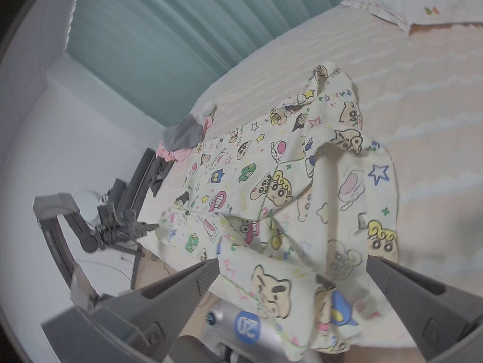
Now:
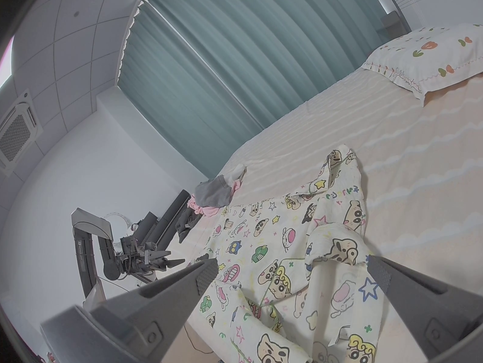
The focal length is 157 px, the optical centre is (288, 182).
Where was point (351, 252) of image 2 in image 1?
[355, 140]
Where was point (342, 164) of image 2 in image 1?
[329, 78]
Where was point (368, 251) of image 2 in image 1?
[372, 139]
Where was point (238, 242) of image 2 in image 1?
[220, 171]
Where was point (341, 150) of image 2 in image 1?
[326, 66]
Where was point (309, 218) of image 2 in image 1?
[301, 125]
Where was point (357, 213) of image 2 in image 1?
[352, 114]
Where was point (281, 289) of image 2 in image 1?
[281, 194]
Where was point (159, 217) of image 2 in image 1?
[128, 182]
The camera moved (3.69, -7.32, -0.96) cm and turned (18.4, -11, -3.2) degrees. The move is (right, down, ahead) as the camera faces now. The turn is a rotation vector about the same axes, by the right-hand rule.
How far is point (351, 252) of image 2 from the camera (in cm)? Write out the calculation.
Same point in image 1: (355, 140)
Lens distortion: too large to triangulate
Depth ≈ 17.3 cm
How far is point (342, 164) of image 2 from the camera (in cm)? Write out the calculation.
Same point in image 1: (329, 78)
Lens distortion: too large to triangulate
Depth ≈ 31.8 cm
